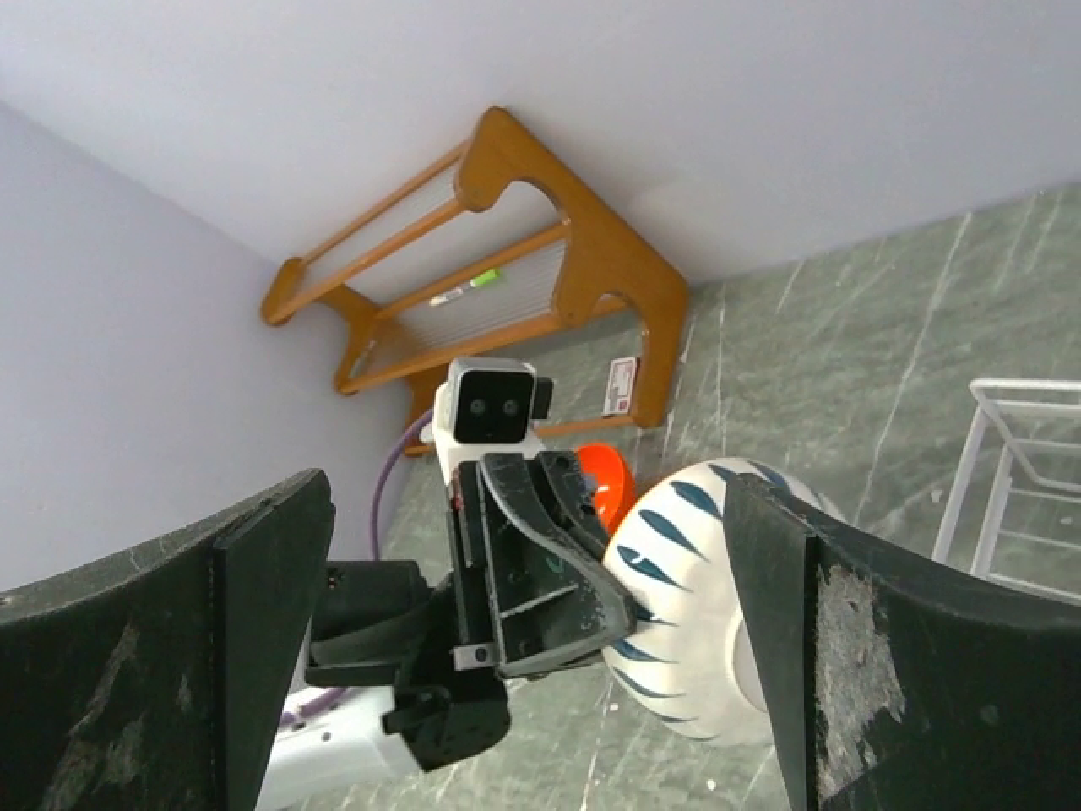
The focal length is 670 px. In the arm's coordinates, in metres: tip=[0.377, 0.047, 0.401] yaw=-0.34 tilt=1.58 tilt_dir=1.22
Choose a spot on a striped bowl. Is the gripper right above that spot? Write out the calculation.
Striped bowl: pixel (710, 592)
Where the gripper would land: (1038, 761)
Offset right in the image ~ -0.022 m
Offset up in the image ~ 0.014 m
Image right, in the arm's axes = (cos(yaw), sin(yaw)) = (cos(-0.34), sin(-0.34)) = (0.943, -0.333)
Image up, in the arm's axes = (-sin(yaw), cos(yaw)) = (0.333, 0.943)
Move = offset right * image right + offset up * image up = -0.022 * (0.943, -0.333) + 0.014 * (0.333, 0.943) = (-0.016, 0.021) m
New position = tip + move = (0.377, 0.047) + (-0.016, 0.021) = (0.361, 0.068) m
Length of the move = sqrt((-0.016)**2 + 0.021**2) = 0.026 m
Lined up (within 0.02 m)? 0.026 >= 0.02, so no
